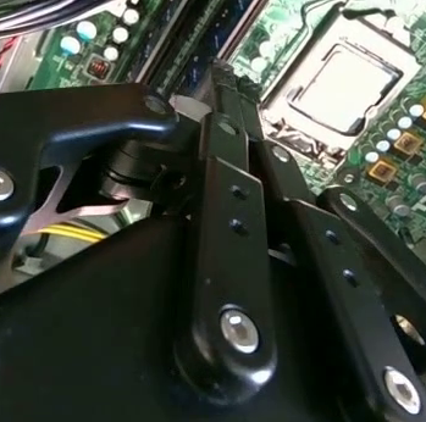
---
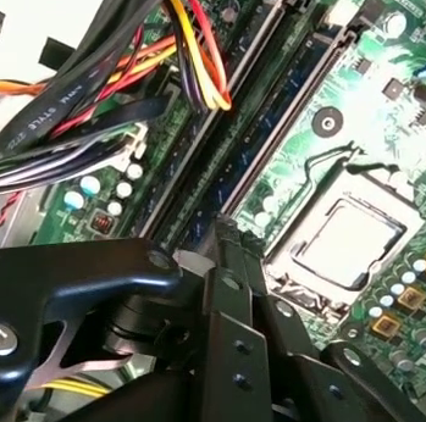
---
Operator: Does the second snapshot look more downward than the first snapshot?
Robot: no
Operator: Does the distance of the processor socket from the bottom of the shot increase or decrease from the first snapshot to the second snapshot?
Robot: decrease
